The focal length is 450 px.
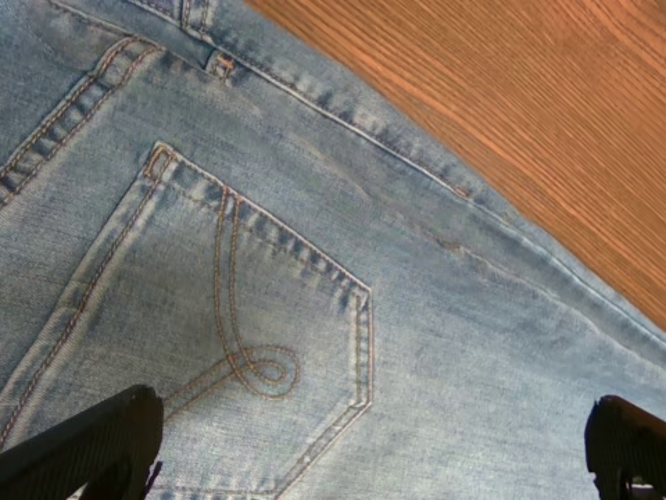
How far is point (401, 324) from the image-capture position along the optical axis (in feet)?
0.836

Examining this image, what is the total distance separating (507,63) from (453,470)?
25.3 centimetres

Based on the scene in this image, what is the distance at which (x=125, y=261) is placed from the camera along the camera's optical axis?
21.5 centimetres

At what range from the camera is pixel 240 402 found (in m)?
0.233

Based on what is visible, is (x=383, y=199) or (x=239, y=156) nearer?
(x=239, y=156)

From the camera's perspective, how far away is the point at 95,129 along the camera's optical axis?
0.684 feet

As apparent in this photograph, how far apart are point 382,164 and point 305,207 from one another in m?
0.049

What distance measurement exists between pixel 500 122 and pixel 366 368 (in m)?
0.167

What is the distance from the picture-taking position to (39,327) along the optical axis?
207 mm

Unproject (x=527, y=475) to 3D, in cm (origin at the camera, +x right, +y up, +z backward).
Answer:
(13.0, -15.1, -28.7)

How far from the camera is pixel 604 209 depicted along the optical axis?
0.294 m

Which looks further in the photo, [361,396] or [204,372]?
[361,396]

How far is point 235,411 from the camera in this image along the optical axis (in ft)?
0.762

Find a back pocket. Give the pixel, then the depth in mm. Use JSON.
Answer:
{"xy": [210, 306], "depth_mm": 226}

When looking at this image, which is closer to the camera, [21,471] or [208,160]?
[21,471]

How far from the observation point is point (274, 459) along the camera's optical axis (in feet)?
0.785

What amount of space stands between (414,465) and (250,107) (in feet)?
0.722

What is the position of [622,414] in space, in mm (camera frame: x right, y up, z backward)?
(54, -31, -79)
